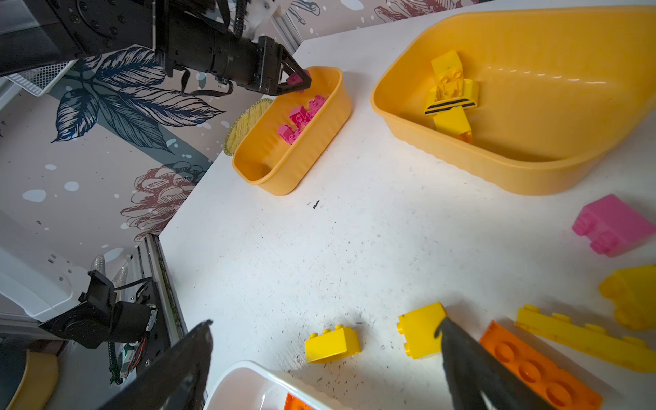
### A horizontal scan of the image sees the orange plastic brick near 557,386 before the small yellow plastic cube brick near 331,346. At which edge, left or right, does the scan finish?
left

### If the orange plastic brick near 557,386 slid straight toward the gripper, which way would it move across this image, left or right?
left

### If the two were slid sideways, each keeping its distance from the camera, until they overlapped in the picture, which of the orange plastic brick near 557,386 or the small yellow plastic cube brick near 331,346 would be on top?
the orange plastic brick

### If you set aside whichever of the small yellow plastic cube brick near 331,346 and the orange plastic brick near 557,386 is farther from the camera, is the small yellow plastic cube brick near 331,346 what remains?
no

